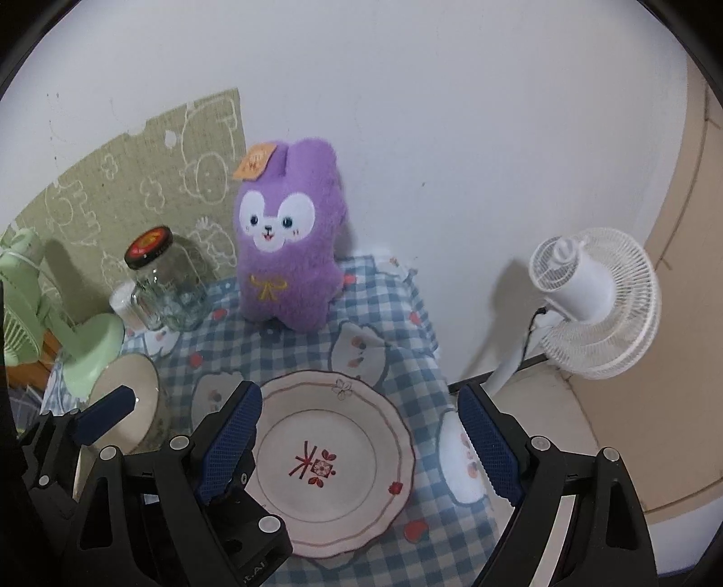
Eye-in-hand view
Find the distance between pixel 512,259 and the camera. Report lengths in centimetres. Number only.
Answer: 51.1
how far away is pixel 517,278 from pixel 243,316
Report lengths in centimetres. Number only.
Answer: 56.2
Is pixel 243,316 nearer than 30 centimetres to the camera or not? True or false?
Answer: False.
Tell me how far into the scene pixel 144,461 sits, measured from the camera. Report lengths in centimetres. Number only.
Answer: 5.9
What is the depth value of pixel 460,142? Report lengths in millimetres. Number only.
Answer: 315
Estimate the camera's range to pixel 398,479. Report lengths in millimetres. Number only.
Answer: 198
